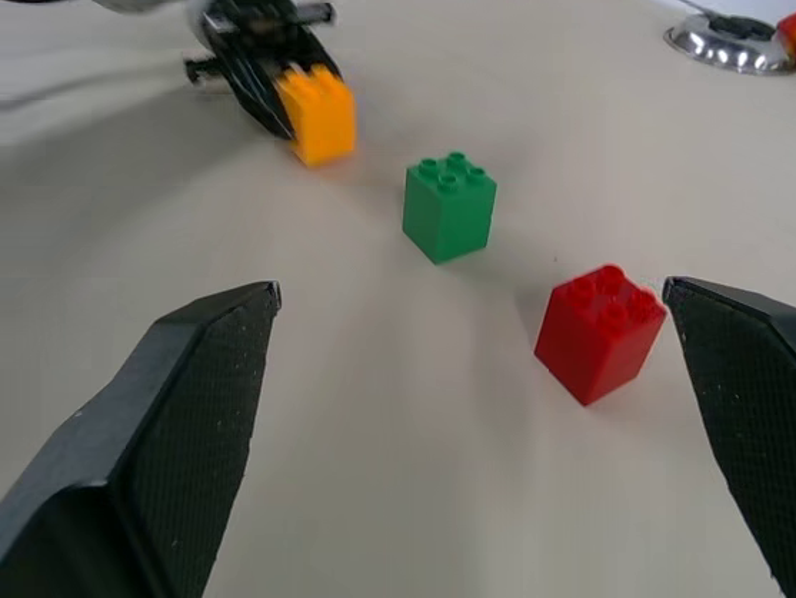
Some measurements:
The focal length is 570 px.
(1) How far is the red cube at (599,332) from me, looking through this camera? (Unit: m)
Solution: 0.190 meters.
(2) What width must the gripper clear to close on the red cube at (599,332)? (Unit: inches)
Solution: 1.9 inches.
